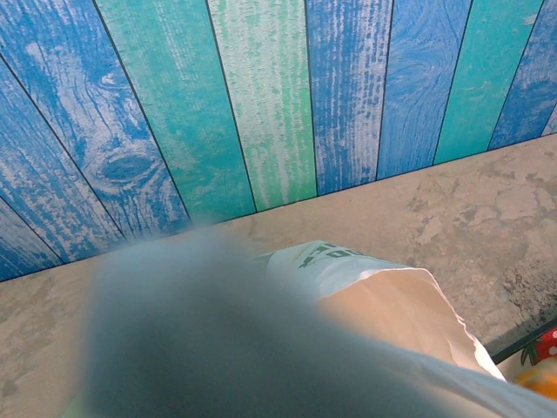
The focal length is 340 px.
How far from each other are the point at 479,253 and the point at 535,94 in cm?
26.9

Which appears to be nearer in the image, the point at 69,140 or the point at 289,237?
the point at 69,140

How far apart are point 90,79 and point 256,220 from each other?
255mm

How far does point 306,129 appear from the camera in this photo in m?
0.434

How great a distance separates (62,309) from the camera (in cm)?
41.3

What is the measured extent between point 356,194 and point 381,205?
40 mm

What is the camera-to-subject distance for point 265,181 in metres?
0.475

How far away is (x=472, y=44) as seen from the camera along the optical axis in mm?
408

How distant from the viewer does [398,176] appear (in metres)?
0.501

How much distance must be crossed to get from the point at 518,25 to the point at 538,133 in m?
0.211

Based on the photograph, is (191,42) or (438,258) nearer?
(191,42)

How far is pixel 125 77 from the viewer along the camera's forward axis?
0.341 meters

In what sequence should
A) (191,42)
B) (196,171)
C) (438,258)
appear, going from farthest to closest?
(196,171)
(438,258)
(191,42)

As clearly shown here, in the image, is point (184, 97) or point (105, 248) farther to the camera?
point (105, 248)

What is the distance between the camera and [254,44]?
35.0cm

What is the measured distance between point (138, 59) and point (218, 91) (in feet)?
0.277

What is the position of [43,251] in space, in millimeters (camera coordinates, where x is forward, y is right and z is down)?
(460, -324, 57)

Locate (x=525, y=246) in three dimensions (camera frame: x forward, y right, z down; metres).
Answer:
(0.398, 0.290, 0.044)

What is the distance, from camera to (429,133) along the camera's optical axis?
0.486 m

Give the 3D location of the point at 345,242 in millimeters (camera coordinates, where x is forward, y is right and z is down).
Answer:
(434, 83, 42)

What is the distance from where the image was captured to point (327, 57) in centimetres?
37.8

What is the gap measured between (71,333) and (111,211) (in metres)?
0.154

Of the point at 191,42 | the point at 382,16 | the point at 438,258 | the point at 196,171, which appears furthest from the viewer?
the point at 196,171
